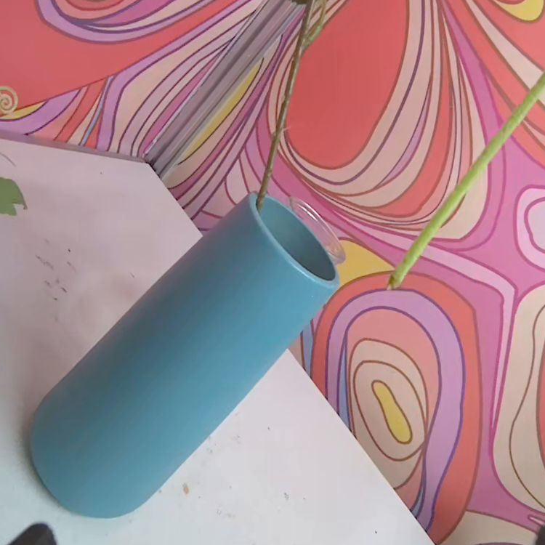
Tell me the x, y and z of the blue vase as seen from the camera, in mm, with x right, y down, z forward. -53, 34, 263
